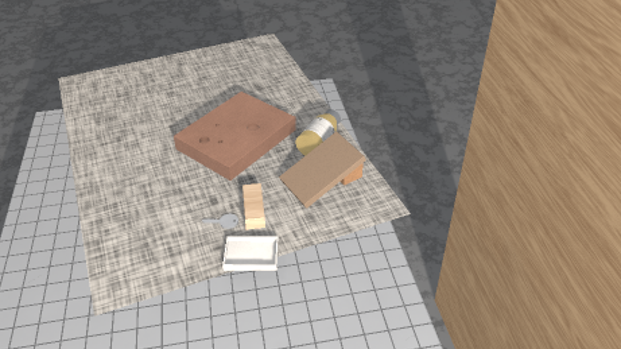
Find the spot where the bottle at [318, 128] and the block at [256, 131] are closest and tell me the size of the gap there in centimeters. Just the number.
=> 3
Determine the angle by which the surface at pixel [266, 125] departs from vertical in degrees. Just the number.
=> 89
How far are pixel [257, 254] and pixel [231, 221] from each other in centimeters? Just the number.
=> 7
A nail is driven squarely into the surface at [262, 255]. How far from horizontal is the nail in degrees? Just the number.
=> 90
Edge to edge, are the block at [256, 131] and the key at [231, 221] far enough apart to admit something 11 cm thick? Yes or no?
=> no
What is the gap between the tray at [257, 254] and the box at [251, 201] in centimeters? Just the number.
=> 2
